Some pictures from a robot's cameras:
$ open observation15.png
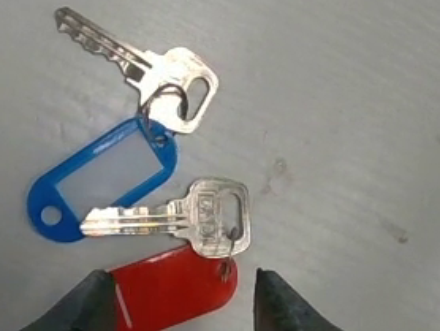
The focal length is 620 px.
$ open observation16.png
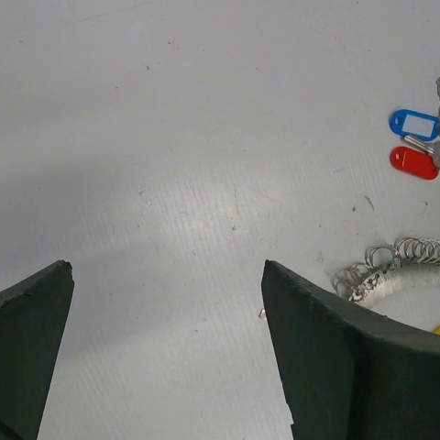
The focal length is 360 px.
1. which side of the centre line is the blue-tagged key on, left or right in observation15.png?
left
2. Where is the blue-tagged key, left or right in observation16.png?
right
